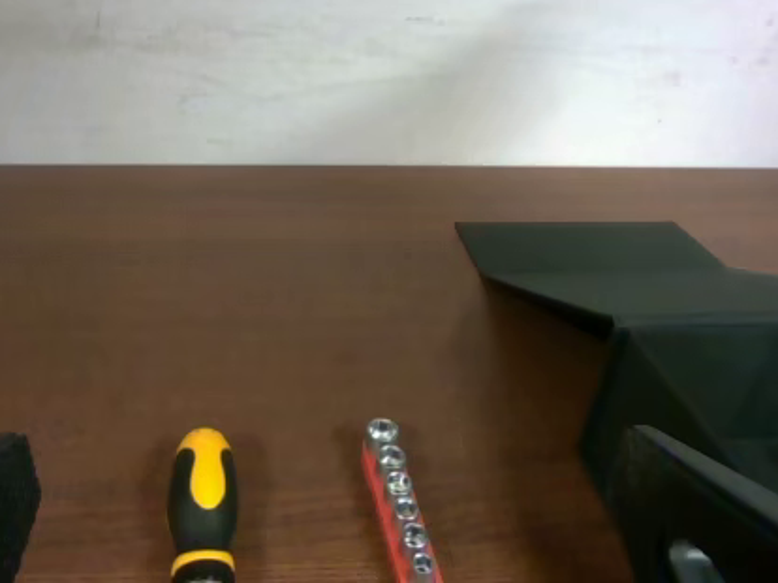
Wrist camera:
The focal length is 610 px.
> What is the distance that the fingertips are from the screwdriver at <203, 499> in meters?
0.18 metres
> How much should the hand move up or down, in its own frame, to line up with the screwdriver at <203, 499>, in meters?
0.13 metres down
